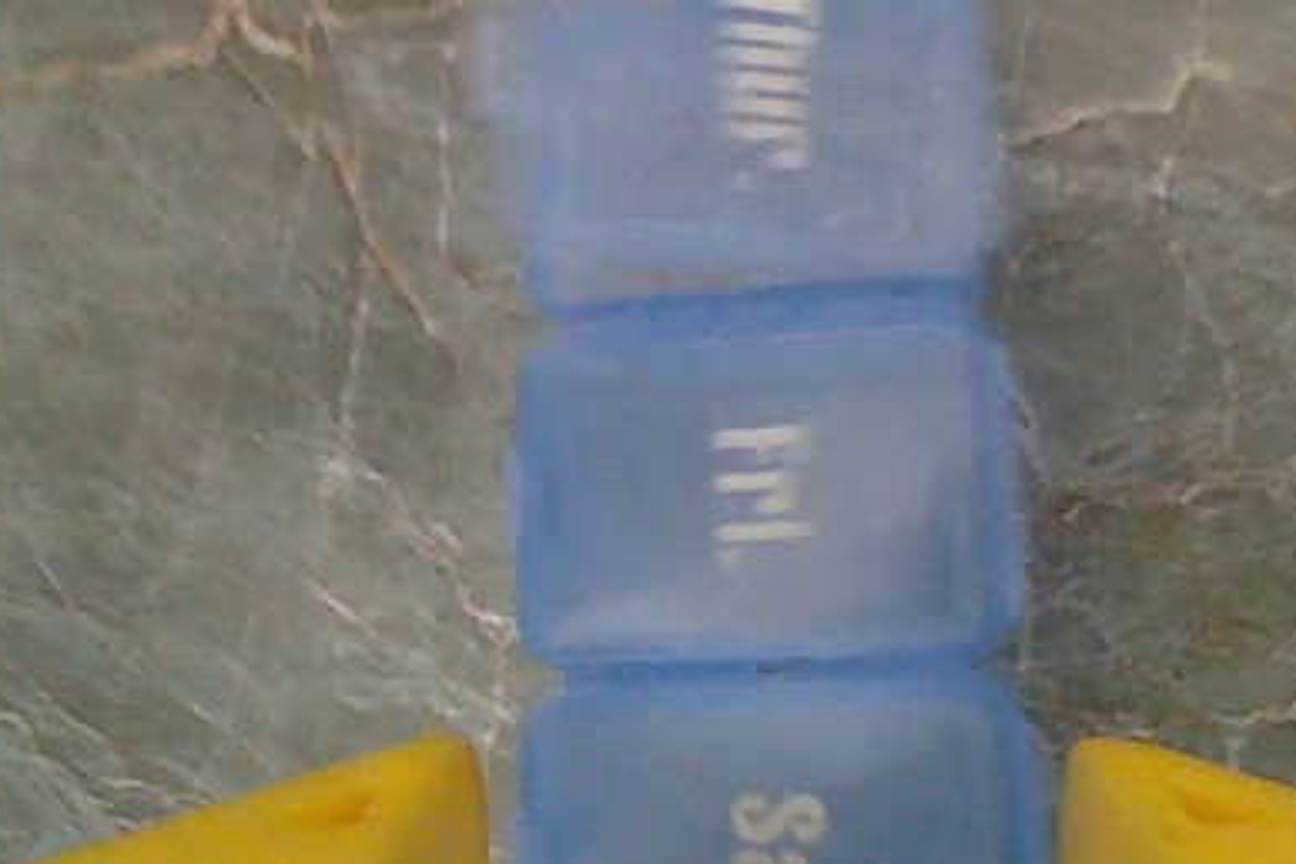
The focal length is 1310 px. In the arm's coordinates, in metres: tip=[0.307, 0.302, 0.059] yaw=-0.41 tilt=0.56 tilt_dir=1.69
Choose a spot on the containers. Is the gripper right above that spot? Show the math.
Containers: pixel (758, 624)
Where the gripper would land: (795, 780)
Error right in the image ≈ -0.004 m
Error up in the image ≈ 0.011 m
Image right, in the arm's axes = (cos(yaw), sin(yaw)) = (cos(-0.41), sin(-0.41)) = (0.917, -0.399)
Image up, in the arm's axes = (-sin(yaw), cos(yaw)) = (0.399, 0.917)
Move = error right * image right + error up * image up = -0.004 * (0.917, -0.399) + 0.011 * (0.399, 0.917) = (0.001, 0.012) m
New position = tip + move = (0.307, 0.302) + (0.001, 0.012) = (0.308, 0.314) m
Length of the move = sqrt(0.001^2 + 0.012^2) = 0.012 m
Lined up (within 0.02 m)? 0.012 < 0.02, so yes
